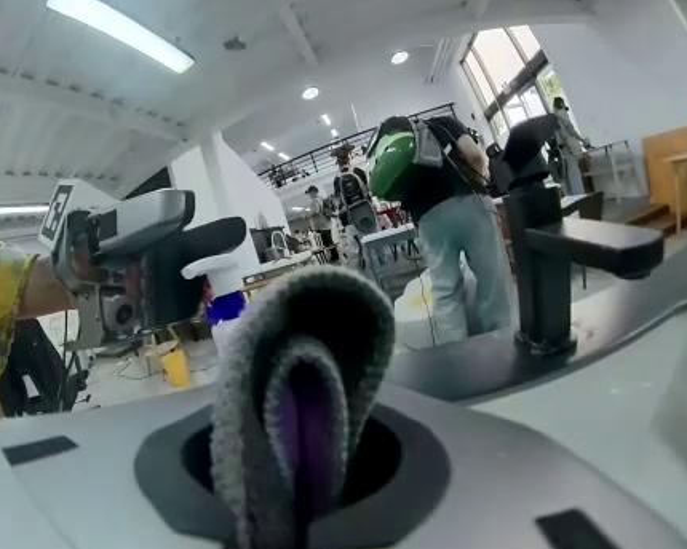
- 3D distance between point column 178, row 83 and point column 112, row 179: 233 centimeters.
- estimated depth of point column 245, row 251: 274 centimeters.
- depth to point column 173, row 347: 220 centimeters.
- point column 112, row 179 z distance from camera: 264 centimeters.
